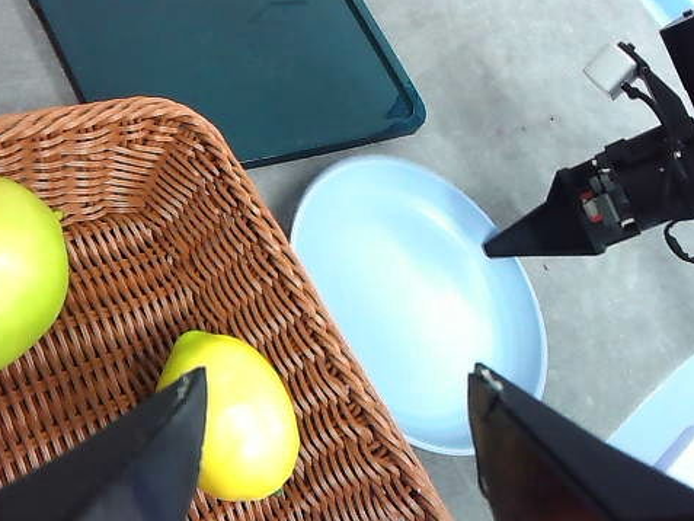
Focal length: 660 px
1. Out of the lemon located at (234,414) and the point at (464,304), which is closer in?
lemon located at (234,414)
2. Estimate, in the real 3D scene, the distance from the wicker basket located at (82,341) to the point at (99,466). (in cm) Number only.
24
3. depth of the wicker basket located at (82,341)
(in cm) Number only.
31
4. What's the z-distance of the point at (176,383) from the camera in cm? Number only.
12
